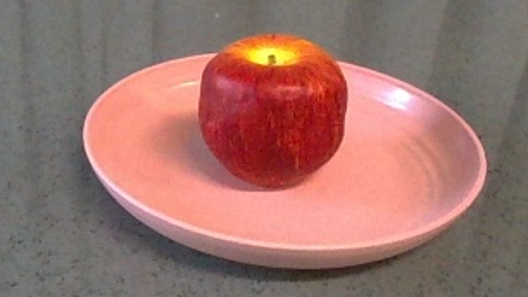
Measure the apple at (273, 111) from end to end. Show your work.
True size ≈ 7.4 cm
Edge pixels: (273, 35), (273, 187)
Size in pixels = 187 − 35 = 152 px
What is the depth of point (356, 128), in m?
0.39
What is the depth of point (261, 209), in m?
0.33
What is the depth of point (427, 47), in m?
0.54
